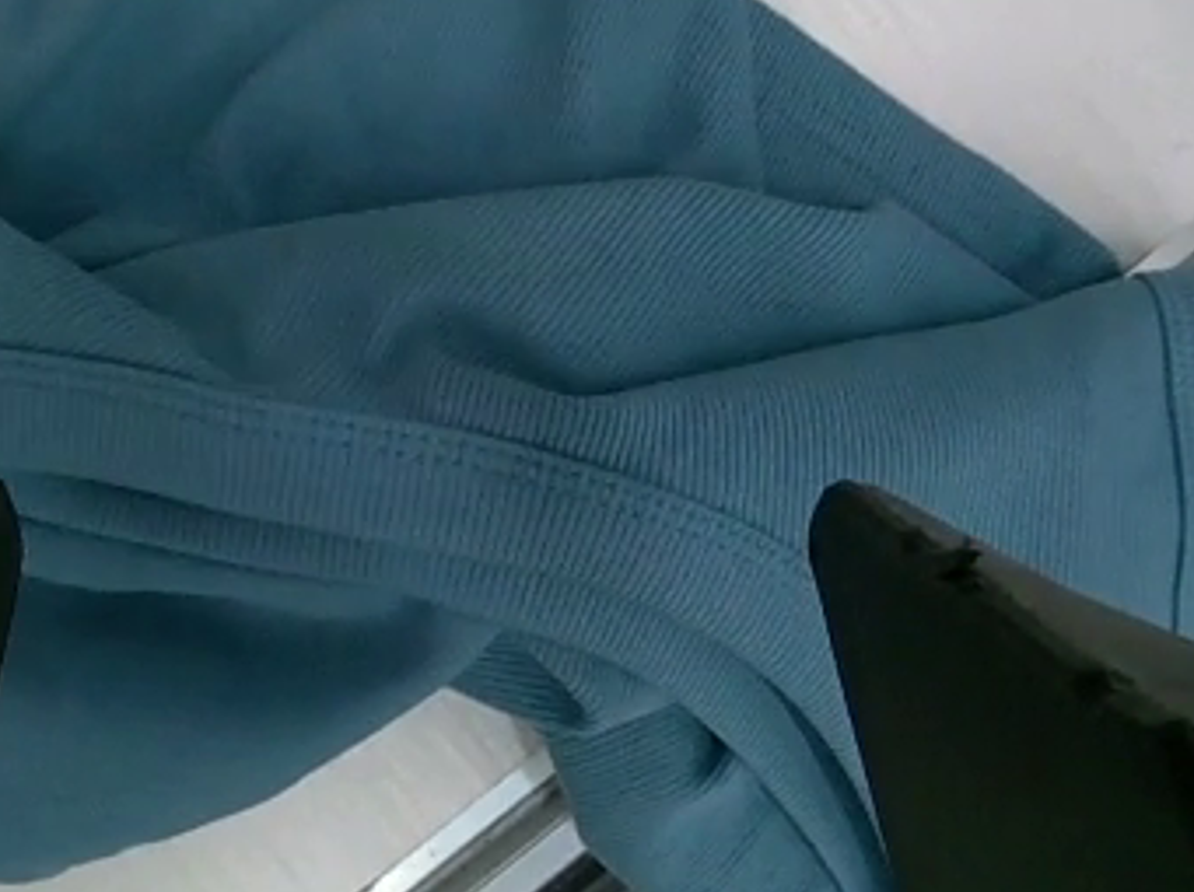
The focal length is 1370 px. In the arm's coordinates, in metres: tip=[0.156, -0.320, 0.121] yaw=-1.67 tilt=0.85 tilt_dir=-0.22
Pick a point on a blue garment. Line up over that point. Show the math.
Blue garment: at (418, 288)
Spot straight below the gripper: (380, 475)
Gap right in the image ≈ 0.007 m
Gap up in the image ≈ 0.028 m
Image right, in the arm's axes = (cos(yaw), sin(yaw)) = (cos(-1.67), sin(-1.67)) = (-0.099, -0.995)
Image up, in the arm's axes = (-sin(yaw), cos(yaw)) = (0.995, -0.099)
Move = gap right × image right + gap up × image up = 0.007 × (-0.099, -0.995) + 0.028 × (0.995, -0.099) = (0.027, -0.010) m
New position = tip + move = (0.156, -0.320) + (0.027, -0.010) = (0.183, -0.330) m
Length of the move = √(0.027² + (-0.010)²) = 0.029 m
Lined up before moving (within 0.02 m)? 0.029 ≥ 0.02, so no
